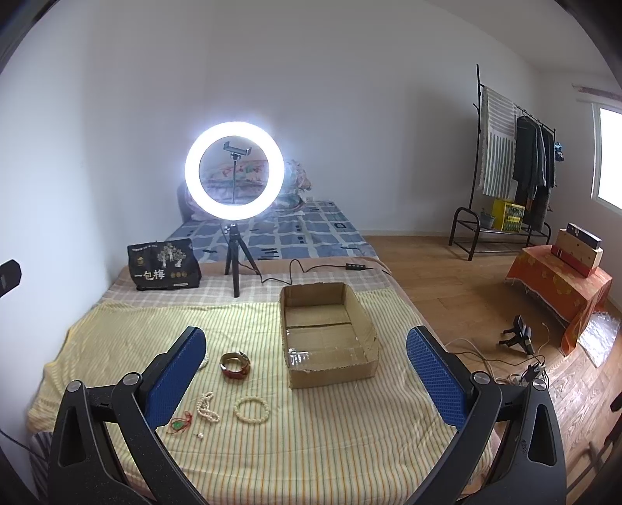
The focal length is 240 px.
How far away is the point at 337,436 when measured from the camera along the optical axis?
299mm

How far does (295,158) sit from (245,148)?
1.30 m

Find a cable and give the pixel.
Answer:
(311, 268)

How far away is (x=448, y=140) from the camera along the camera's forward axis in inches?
67.23

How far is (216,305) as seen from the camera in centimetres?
60.0

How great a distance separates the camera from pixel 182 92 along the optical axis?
3.511ft

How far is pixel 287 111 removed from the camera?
1570 mm

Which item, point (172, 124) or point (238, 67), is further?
point (238, 67)

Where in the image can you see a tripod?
[233,171]

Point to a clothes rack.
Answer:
(513, 163)

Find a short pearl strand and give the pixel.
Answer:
(207, 408)

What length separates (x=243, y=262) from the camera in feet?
2.74

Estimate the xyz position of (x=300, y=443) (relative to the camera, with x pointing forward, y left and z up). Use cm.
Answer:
(28.7, 0.9, -28.6)

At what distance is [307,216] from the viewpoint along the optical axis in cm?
143.9

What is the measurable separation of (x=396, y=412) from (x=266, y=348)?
292 millimetres

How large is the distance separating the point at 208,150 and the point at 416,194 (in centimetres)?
189.5

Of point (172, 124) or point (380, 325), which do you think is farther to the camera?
point (172, 124)

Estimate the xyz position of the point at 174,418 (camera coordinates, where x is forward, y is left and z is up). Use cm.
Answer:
(29.9, 23.0, -27.9)

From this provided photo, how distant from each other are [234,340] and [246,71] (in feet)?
6.13

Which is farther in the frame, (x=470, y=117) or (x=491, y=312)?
(x=470, y=117)

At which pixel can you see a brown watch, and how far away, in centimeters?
(235, 363), 43.5 centimeters

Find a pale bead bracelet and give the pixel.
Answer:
(252, 410)

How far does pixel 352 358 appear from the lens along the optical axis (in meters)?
0.45
